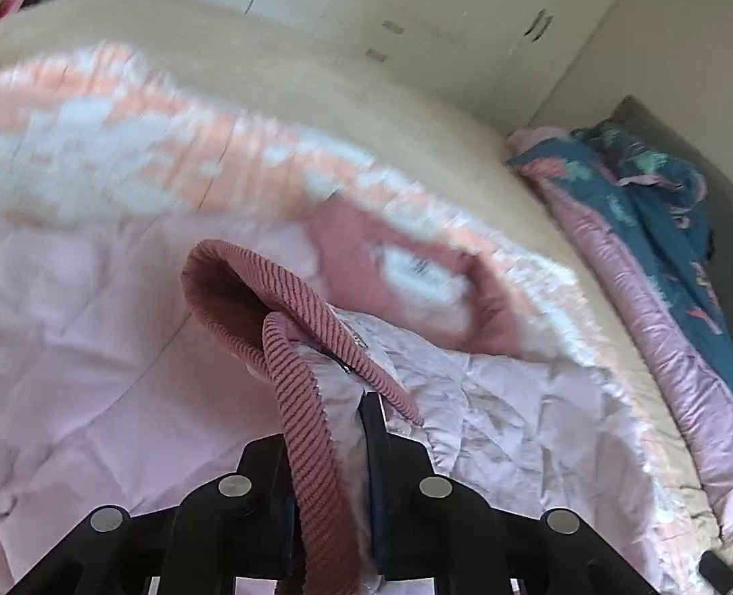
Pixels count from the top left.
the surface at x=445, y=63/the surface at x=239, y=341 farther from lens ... surface at x=445, y=63
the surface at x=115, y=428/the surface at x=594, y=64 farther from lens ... surface at x=594, y=64
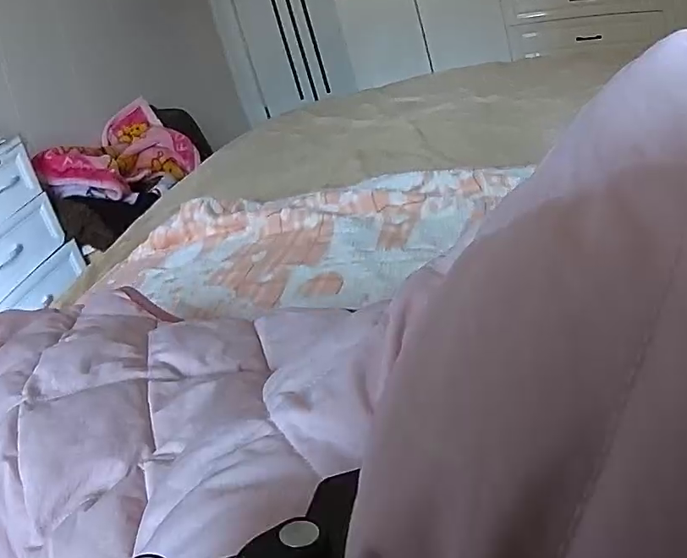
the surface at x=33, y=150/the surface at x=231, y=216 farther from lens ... surface at x=33, y=150
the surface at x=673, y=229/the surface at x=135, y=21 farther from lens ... surface at x=135, y=21
